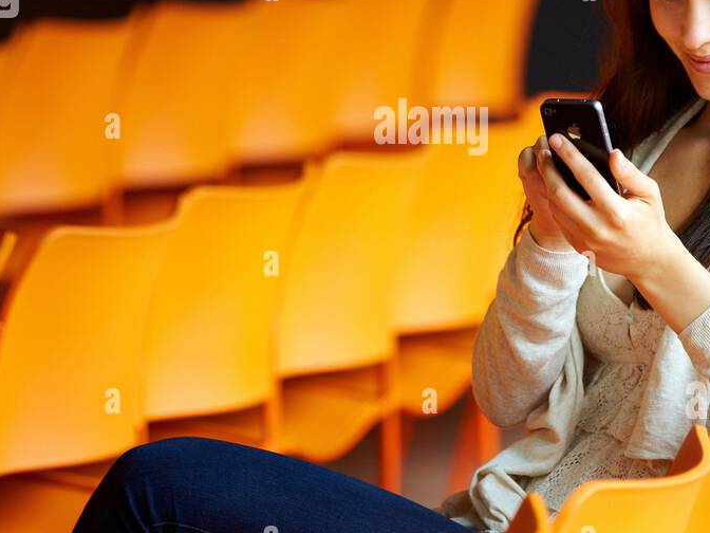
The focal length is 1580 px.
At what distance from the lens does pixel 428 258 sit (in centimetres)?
375

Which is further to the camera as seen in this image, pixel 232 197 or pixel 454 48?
pixel 454 48

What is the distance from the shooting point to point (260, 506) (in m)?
1.98

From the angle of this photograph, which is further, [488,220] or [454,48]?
[454,48]

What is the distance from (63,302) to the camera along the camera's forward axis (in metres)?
2.95

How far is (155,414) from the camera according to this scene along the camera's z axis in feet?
10.4

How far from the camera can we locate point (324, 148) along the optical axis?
5.91m

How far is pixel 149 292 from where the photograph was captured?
305cm

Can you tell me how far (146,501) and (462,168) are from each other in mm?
1859

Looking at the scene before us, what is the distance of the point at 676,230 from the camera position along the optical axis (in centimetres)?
217

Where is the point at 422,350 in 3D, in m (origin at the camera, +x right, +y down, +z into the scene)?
(0.16, 0.20, 3.87)

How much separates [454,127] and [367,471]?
149 centimetres

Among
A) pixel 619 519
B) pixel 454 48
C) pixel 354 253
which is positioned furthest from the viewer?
pixel 454 48

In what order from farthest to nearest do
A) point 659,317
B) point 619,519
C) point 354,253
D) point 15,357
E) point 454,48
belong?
point 454,48
point 354,253
point 15,357
point 659,317
point 619,519

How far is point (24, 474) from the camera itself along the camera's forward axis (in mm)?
3154

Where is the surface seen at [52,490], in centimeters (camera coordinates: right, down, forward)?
(-58, 43, 311)

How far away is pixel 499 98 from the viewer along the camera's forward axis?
6.53 m

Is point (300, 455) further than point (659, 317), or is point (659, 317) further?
point (300, 455)

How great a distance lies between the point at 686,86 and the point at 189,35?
310 cm

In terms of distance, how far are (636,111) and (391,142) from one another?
158 inches

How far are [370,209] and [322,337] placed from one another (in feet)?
0.96

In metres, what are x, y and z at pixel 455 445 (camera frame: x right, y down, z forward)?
(0.27, 0.48, 4.24)

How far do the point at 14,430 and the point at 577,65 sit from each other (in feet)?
15.9
